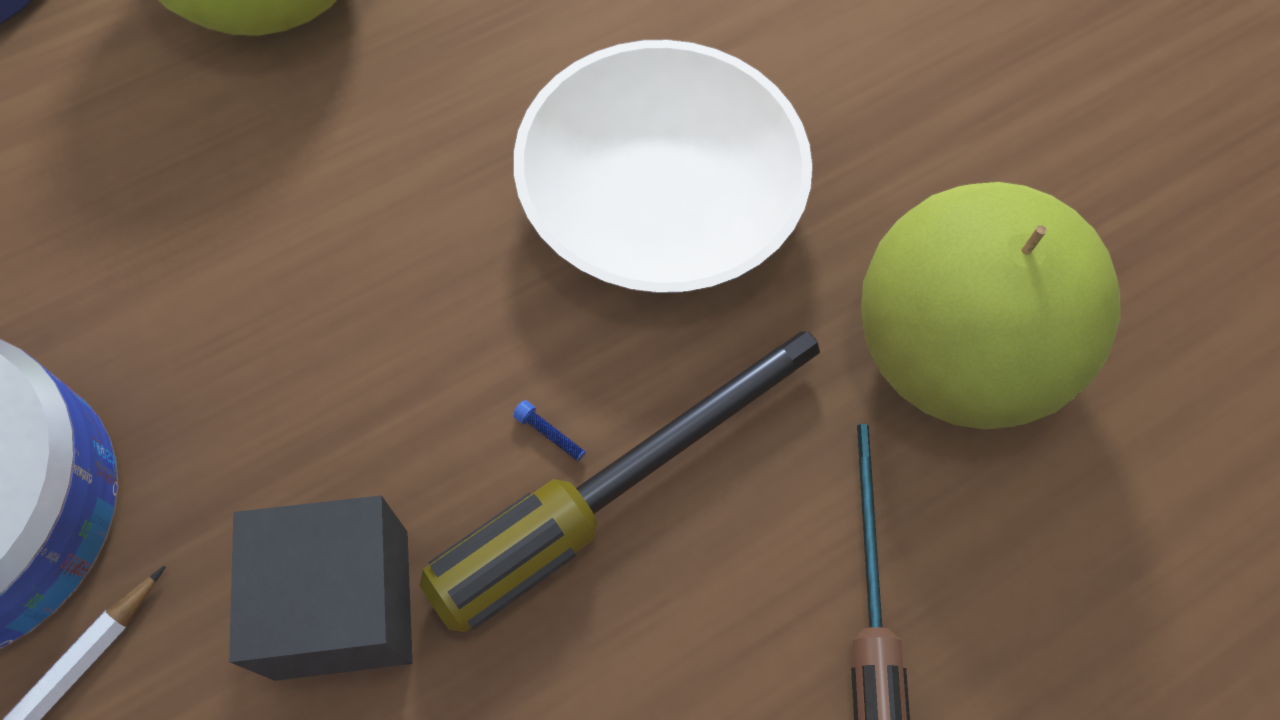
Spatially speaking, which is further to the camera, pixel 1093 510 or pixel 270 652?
pixel 1093 510

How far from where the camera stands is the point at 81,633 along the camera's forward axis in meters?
0.28

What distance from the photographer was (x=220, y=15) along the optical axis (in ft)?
1.07

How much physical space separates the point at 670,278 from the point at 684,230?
0.075 feet

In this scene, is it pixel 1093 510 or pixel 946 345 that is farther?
pixel 1093 510

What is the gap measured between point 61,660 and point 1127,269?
1.072 ft

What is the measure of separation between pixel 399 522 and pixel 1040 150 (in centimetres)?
23.7

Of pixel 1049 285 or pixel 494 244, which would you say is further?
pixel 494 244

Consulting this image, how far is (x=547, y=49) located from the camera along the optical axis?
0.36 m

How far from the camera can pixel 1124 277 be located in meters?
0.33

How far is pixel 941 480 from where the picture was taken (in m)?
0.30

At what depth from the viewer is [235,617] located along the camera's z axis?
9.85 inches

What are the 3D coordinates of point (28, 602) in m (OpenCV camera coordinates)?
(-0.155, 0.061, 0.268)

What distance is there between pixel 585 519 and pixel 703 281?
7.6cm

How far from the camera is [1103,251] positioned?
27.5cm

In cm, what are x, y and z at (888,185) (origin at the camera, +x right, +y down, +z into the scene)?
(8.1, -5.7, 34.5)

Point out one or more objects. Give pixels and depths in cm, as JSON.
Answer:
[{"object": "bowl", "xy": [662, 166], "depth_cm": 34.1}, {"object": "screwdriver", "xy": [568, 511], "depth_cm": 27.9}]

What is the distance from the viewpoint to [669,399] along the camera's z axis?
1.029 ft
